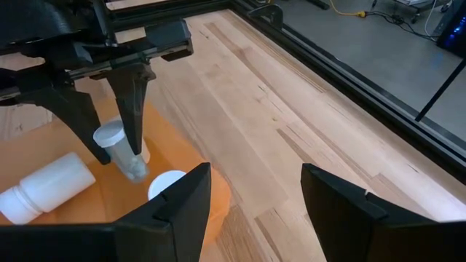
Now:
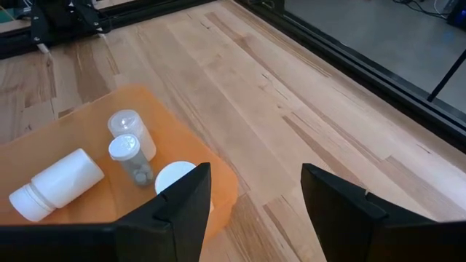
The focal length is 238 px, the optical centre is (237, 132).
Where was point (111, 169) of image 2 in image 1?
[102, 174]
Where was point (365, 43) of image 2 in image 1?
[359, 59]
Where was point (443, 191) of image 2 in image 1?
[429, 210]
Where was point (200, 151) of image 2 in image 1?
[194, 160]
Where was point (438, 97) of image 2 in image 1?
[427, 115]
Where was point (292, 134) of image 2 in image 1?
[286, 147]
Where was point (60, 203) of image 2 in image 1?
[48, 207]
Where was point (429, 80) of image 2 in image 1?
[419, 99]
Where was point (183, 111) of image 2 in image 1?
[178, 119]
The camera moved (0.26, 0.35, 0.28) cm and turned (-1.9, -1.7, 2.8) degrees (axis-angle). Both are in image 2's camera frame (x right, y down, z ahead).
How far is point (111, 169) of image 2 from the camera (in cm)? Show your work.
In image 1: (102, 174)
Lens distortion: small
Corrected for the turn = (102, 174) rotated by (1.9, 1.7, -2.8) degrees = (114, 172)
Disparity in x = 114 - 111 = 3 px, too small to triangulate
Depth by eye ≈ 27.4 cm
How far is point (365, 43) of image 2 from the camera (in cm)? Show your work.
In image 1: (359, 59)
Lens distortion: small
Corrected for the turn = (359, 59) rotated by (1.9, 1.7, -2.8) degrees = (365, 43)
Disparity in x = 365 - 365 = 0 px, too small to triangulate
Depth by eye ≈ 214.5 cm
